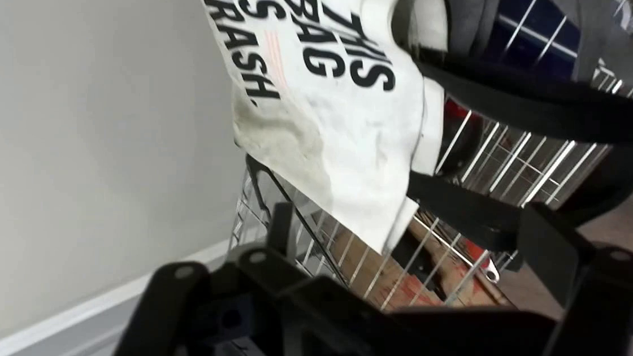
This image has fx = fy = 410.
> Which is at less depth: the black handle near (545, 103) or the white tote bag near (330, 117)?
the black handle
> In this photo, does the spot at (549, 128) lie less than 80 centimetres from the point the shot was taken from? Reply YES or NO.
YES
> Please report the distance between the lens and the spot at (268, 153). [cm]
61.6 centimetres
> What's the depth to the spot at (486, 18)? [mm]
363 millimetres
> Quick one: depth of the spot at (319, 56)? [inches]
18.4 inches
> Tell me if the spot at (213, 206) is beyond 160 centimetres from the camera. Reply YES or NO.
NO
